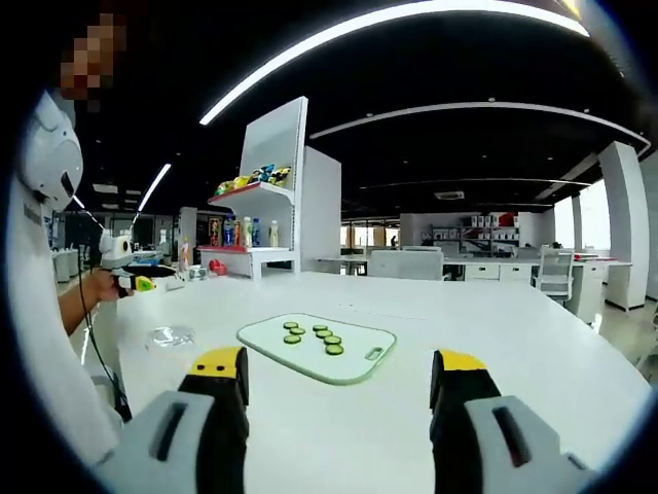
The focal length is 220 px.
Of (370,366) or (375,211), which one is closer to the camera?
(370,366)

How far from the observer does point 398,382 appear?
247 mm

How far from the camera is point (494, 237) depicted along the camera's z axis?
4608 mm

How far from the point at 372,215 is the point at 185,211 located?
5.78m

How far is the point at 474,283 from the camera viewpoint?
89.3cm

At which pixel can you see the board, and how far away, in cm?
[317,347], 35.2 cm

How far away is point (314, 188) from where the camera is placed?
328.4 centimetres

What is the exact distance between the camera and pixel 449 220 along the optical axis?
5.28 meters

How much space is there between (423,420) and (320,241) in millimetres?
3234

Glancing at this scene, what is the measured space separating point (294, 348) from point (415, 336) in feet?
0.79

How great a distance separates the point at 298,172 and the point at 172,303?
1146mm

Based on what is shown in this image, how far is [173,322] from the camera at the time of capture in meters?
0.38

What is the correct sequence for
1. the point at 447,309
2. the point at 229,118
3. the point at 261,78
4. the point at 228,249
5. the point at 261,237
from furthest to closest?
the point at 229,118, the point at 261,78, the point at 261,237, the point at 228,249, the point at 447,309

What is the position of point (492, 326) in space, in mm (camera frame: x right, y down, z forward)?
(342, 180, 383)

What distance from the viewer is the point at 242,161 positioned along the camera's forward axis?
1.74 m

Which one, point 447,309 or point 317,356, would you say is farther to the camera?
point 447,309

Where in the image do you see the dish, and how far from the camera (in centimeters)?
(170, 336), 31.0 centimeters

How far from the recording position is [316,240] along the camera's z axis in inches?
129.26

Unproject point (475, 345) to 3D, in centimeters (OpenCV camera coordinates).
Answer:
(24.8, 18.1, 31.9)
